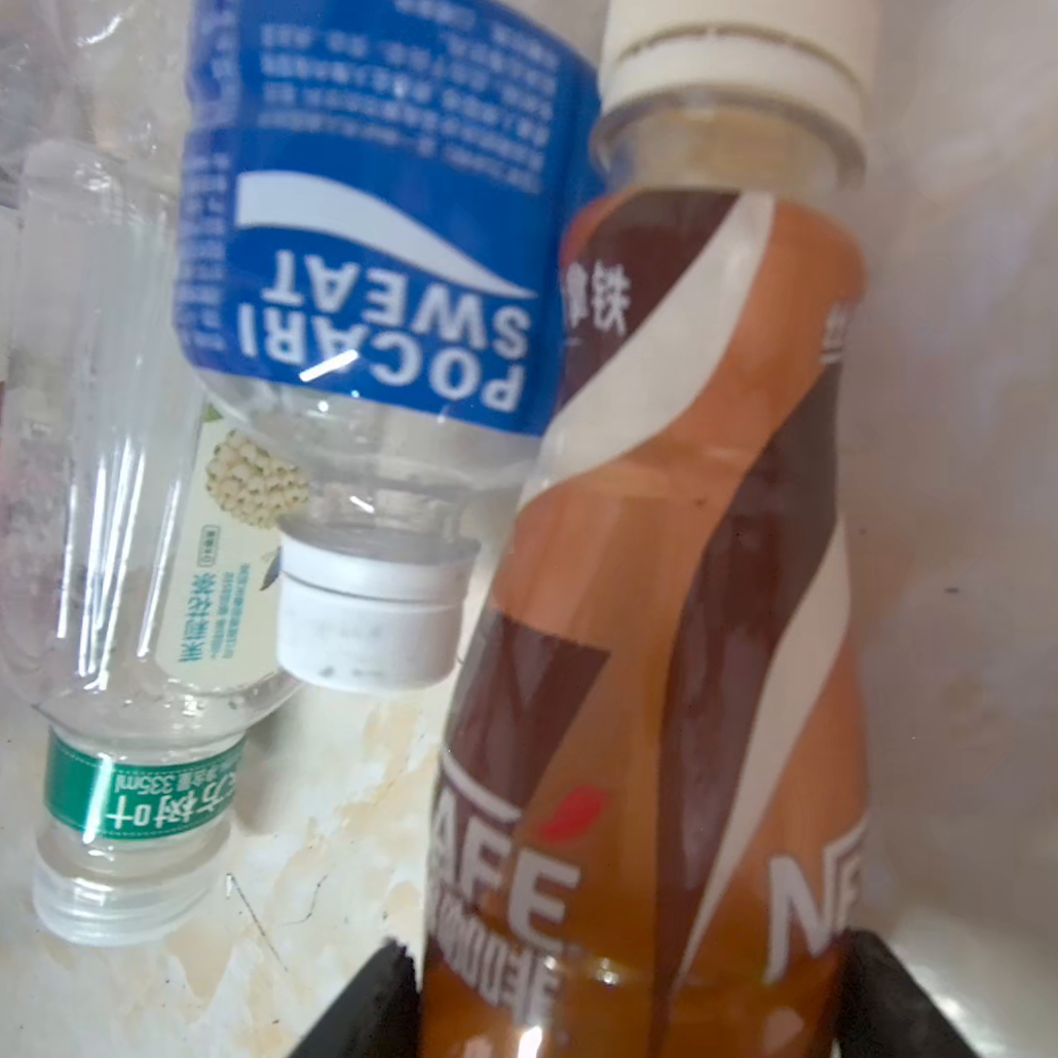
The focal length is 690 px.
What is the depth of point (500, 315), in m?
0.089
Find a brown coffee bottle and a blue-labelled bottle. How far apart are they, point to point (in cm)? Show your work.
Brown coffee bottle: pixel (659, 636), depth ≈ 7.2 cm
Blue-labelled bottle: pixel (393, 240), depth ≈ 8.3 cm
Difference in the image plane ≈ 5.4 cm
Depth difference = 8.3 - 7.2 = 1.1 cm
Straight-line distance = sqrt(difference in the image plane^2 + depth difference^2) = sqrt(5.4^2 + 1.1^2) = 5.5 cm
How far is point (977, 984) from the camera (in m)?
0.105
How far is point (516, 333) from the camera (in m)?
0.090
